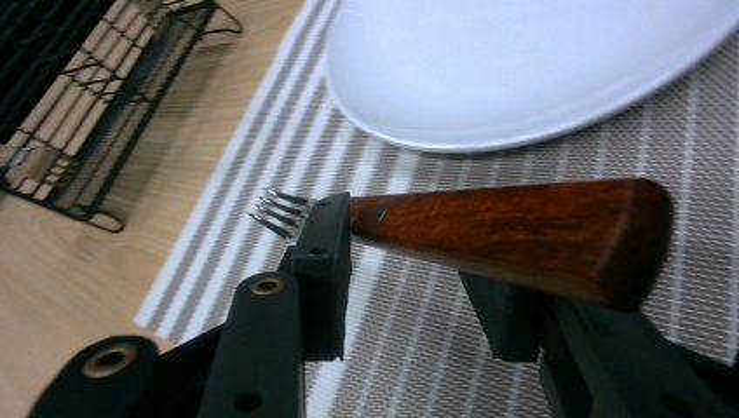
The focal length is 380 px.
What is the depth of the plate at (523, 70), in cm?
17.1
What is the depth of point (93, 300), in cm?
26.0
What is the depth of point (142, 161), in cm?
32.0
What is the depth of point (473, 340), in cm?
13.5
